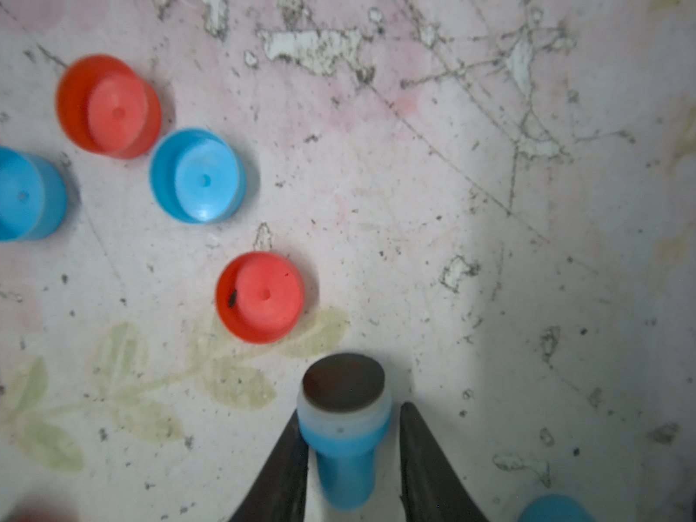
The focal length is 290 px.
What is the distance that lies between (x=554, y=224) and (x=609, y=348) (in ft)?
0.14

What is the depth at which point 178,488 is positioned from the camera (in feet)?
0.33

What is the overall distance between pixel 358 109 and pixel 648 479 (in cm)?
15.2

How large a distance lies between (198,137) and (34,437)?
4.27 inches

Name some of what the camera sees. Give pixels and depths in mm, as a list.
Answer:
- loose red cap (260, 296): 94 mm
- blue cap (199, 175): 92 mm
- blue stamp (346, 433): 75 mm

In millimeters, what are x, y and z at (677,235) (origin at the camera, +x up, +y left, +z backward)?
(8, -108, -94)

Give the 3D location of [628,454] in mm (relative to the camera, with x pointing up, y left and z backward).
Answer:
(-61, -96, -99)

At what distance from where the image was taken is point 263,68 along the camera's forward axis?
91 mm

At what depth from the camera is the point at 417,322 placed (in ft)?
0.32

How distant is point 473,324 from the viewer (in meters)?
0.10

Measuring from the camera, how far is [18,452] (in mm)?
101

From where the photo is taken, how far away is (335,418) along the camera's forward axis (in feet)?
0.25

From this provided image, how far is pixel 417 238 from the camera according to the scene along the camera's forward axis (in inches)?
3.71

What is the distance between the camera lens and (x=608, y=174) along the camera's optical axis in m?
0.09

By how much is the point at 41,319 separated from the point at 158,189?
0.06 meters
